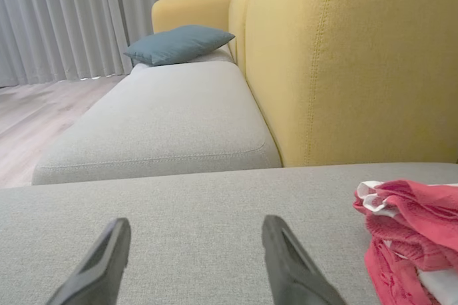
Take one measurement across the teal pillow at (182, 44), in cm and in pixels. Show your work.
True size: about 53.0 cm
Endpoints: (132, 58), (226, 32)
Size in the image = sqrt((226 - 132)^2 + (58 - 32)^2) = 98 px
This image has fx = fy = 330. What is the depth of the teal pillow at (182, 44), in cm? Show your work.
Depth = focal length * true size / size in the image = 330 * 53.0 / 98 = 178.5 cm
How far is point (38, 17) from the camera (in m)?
3.472
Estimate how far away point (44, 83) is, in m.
3.759
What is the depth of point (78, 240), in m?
0.374
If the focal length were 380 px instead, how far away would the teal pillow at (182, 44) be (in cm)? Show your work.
Depth = focal length * true size / size in the image = 380 * 53.0 / 98 = 205.5 cm
